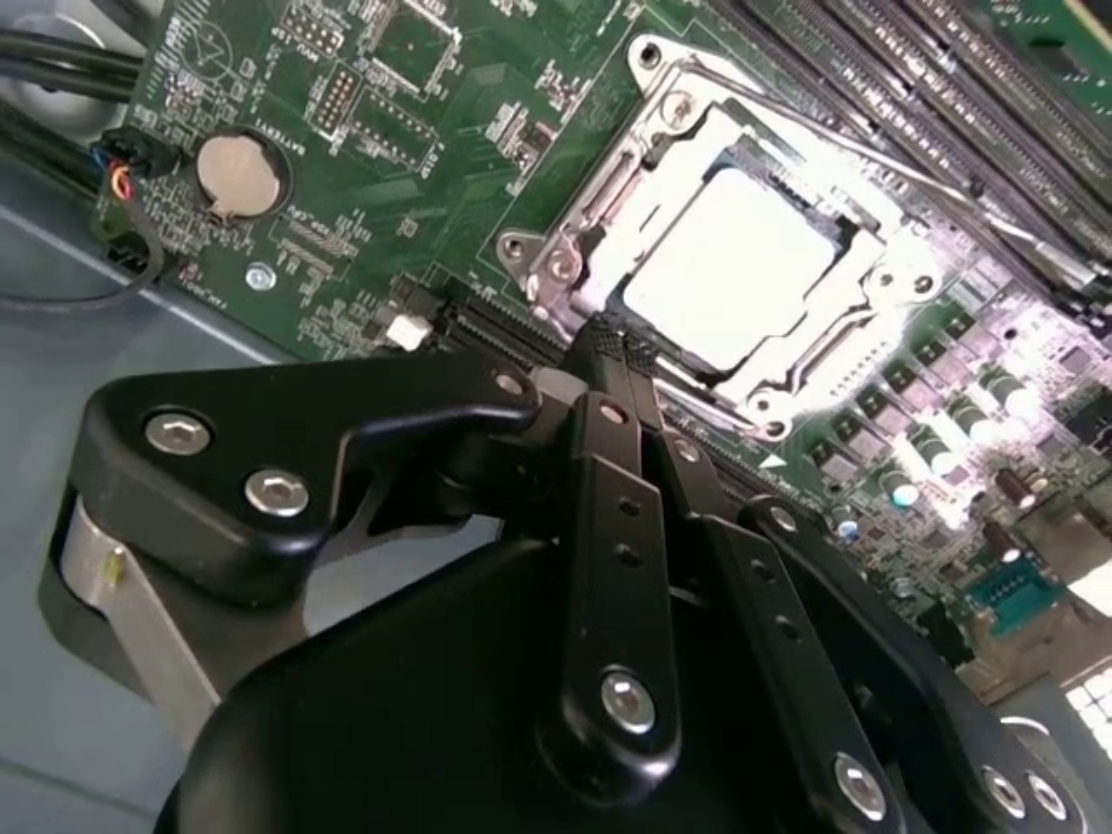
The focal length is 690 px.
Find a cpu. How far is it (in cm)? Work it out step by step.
Location: (746, 261)
Edge pixels: (677, 344), (789, 204)
Size in the image = sqrt((789 - 677)^2 + (344 - 204)^2) = 179 px
Real size ≈ 4.4 cm
Distance from the camera = focal length * real size / size in the image = 690 * 4.4 / 179 = 17.0 cm
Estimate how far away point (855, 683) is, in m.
0.10
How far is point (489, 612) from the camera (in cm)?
7.5
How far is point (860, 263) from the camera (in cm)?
17.4
